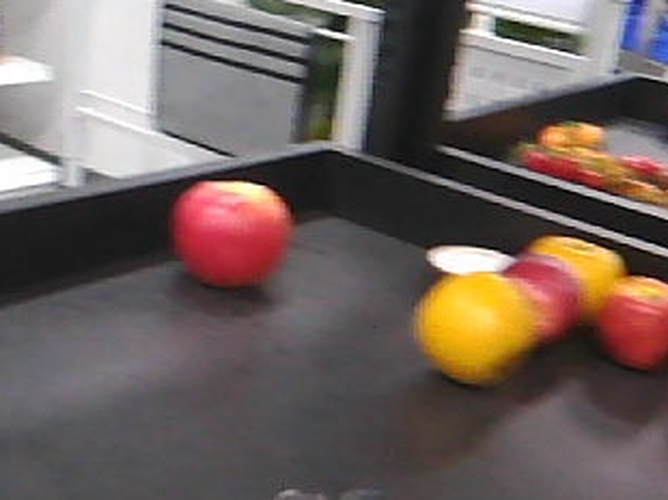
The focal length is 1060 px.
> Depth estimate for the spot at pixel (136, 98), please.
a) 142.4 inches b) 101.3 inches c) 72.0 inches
b) 101.3 inches
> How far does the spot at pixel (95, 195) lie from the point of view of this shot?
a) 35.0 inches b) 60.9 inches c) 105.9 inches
a) 35.0 inches
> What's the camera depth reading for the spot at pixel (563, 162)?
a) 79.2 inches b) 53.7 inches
b) 53.7 inches
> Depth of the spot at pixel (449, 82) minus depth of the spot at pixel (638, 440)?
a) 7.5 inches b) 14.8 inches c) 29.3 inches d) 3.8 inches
b) 14.8 inches
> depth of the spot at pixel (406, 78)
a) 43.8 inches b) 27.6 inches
a) 43.8 inches
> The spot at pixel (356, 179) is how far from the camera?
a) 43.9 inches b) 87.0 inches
a) 43.9 inches
